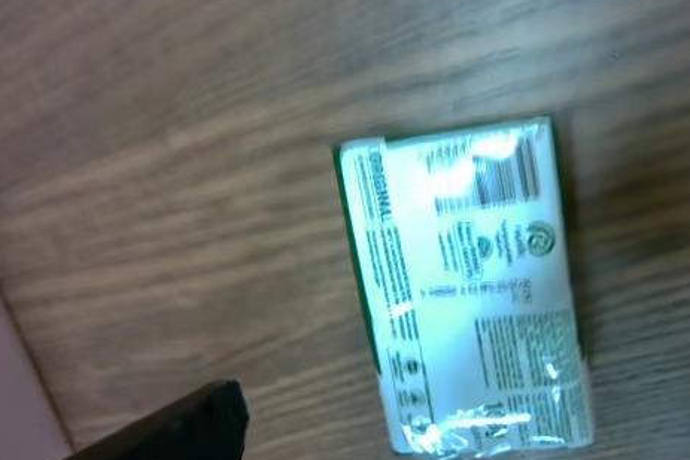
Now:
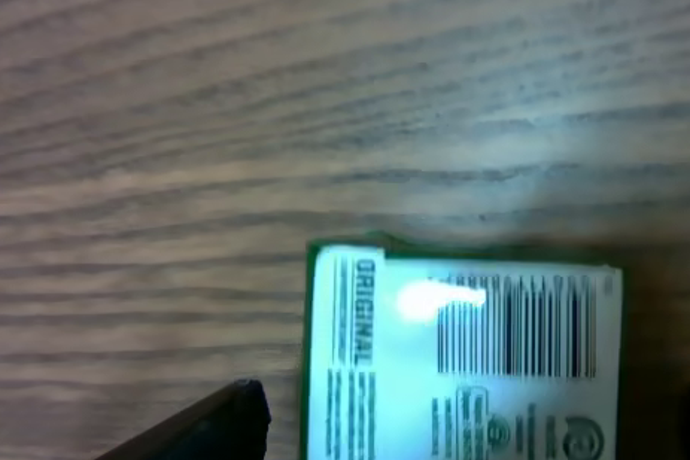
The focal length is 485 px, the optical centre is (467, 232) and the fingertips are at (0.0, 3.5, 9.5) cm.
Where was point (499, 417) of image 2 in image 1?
[483, 236]
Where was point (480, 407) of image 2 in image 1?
[470, 232]
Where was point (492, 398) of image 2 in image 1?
[476, 224]
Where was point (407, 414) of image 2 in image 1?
[423, 248]
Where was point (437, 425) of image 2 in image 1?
[444, 250]
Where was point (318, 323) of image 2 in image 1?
[351, 202]
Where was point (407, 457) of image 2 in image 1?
[429, 275]
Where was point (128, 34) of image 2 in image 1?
[153, 25]
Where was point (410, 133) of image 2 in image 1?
[386, 51]
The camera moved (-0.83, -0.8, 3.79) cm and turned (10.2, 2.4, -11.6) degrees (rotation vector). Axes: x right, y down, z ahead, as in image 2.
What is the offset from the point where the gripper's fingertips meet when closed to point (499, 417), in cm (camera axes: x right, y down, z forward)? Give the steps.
Match in image 1: (483, 236)
Lens distortion: small
Corrected for the turn = (483, 236) rotated by (-10.2, -2.4, 11.6) degrees = (453, 324)
Shift in y = 324 - 417 = -93 px
Pixels from centre = 324 - 232 = 92 px
Depth = (focal length * move down - pixels from centre * move ahead) / shift = (485 * (-0.8) - 92 * 3.79) / (-93) = (-388 - 348.68) / (-93) = -736.68 / (-93) = 7.9 cm
Right of the camera = (x - centre x) * depth / focal length = (499 - 467) * 7.9 / 485 = 0.5 cm
Down from the camera = (y - centre y) * depth / focal length = (417 - 232) * 7.9 / 485 = 3.0 cm
Offset = (right, down, depth) - fingertips = (0.5, 3.0, 7.9) - (0.0, 3.5, 9.5) = (0.5, -0.5, -1.6) cm
Would closing now pinch that exact spot? maybe
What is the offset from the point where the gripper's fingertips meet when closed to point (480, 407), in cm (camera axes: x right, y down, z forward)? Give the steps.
Match in image 1: (470, 232)
Lens distortion: small
Corrected for the turn = (470, 232) rotated by (-10.2, -2.4, 11.6) degrees = (441, 317)
Shift in y = 317 - 407 = -90 px
Pixels from centre = 317 - 232 = 85 px
Depth = (focal length * move down - pixels from centre * move ahead) / shift = (485 * (-0.8) - 85 * 3.79) / (-90) = (-388 - 322.15) / (-90) = -710.15 / (-90) = 7.9 cm
Right of the camera = (x - centre x) * depth / focal length = (480 - 467) * 7.9 / 485 = 0.2 cm
Down from the camera = (y - centre y) * depth / focal length = (407 - 232) * 7.9 / 485 = 2.9 cm
Offset = (right, down, depth) - fingertips = (0.2, 2.9, 7.9) - (0.0, 3.5, 9.5) = (0.2, -0.6, -1.6) cm
Would closing now pinch that exact spot? maybe
